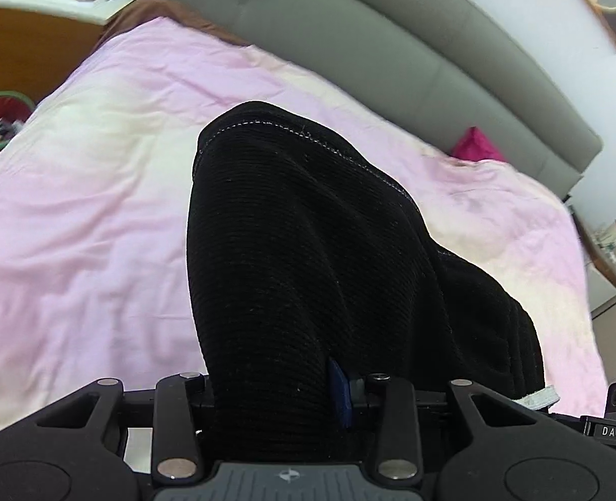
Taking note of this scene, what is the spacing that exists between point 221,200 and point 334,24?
3.465 feet

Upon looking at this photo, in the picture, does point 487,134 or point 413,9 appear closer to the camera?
point 413,9

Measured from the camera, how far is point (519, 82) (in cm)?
114.9

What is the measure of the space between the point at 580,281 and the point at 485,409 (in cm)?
144.0

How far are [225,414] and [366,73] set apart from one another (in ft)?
3.718

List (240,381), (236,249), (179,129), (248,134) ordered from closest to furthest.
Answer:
1. (240,381)
2. (236,249)
3. (248,134)
4. (179,129)

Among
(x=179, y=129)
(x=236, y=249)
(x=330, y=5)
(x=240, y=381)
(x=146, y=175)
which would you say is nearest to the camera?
(x=240, y=381)

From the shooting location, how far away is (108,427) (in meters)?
0.069

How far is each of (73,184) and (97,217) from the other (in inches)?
2.31

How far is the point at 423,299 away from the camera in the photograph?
6.71 inches

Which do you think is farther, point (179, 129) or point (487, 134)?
point (487, 134)

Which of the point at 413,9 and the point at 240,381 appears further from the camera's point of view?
the point at 413,9

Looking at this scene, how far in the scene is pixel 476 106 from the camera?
1.168 meters

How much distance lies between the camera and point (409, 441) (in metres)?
0.068

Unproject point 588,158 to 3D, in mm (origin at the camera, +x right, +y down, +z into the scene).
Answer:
(1358, -459, 1385)

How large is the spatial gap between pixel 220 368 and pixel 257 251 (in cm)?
4.0

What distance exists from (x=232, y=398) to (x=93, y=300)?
28.5cm

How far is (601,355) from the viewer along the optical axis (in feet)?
5.412

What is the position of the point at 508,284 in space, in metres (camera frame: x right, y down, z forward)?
(0.519, 0.082, 0.859)

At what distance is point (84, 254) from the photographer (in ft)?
1.094

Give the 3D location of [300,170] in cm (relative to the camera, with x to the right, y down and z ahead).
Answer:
(-0.3, -3.3, 14.9)

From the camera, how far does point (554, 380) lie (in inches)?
29.14

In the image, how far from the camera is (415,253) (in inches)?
6.73
